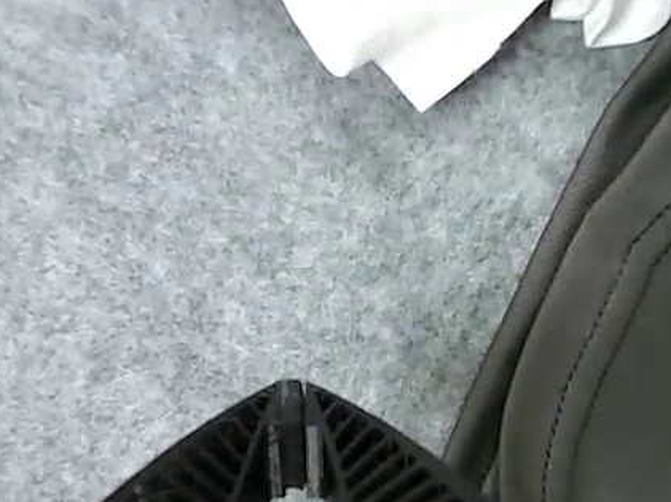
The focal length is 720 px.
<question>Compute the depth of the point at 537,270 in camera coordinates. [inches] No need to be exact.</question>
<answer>6 in</answer>
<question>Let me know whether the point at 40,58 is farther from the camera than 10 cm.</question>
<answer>Yep</answer>
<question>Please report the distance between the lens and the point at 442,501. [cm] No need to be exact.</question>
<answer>9 cm</answer>
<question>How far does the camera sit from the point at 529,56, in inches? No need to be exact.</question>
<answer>6 in</answer>
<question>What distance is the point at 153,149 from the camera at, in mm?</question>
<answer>158 mm</answer>
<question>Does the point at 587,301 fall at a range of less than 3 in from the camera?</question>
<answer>Nope</answer>
